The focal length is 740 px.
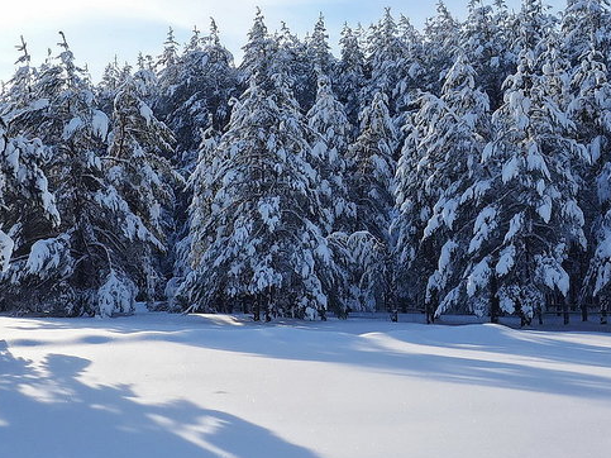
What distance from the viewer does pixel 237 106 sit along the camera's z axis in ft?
78.6

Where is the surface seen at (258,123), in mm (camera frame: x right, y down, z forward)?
(-1435, -3266, 22827)

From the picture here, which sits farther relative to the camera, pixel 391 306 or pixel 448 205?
pixel 391 306

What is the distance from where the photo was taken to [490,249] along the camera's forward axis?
80.6 feet

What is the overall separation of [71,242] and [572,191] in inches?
642

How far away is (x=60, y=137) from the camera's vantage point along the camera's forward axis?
24.1m

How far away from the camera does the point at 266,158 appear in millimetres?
22879

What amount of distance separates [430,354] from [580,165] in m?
18.9

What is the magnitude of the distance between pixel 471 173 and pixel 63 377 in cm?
1901

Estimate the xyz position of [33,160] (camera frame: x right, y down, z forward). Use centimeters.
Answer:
(-399, -102, 1099)

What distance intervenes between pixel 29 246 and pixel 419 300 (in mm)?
14548

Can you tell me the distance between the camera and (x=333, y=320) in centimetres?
2492

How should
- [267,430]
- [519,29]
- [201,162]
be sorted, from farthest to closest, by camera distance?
[519,29] > [201,162] > [267,430]

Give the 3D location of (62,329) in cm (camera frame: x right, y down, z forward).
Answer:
(-480, 198, 1493)

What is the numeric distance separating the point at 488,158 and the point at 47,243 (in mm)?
14367

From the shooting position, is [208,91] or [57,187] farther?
[208,91]

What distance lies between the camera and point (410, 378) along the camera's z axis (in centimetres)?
795

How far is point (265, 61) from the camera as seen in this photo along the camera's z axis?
121ft

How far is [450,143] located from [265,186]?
7167 mm

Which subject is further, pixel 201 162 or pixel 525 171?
pixel 201 162

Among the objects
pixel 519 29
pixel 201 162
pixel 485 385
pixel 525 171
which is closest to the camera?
pixel 485 385

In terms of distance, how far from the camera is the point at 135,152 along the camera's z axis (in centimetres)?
2560

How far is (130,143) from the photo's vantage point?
1013 inches
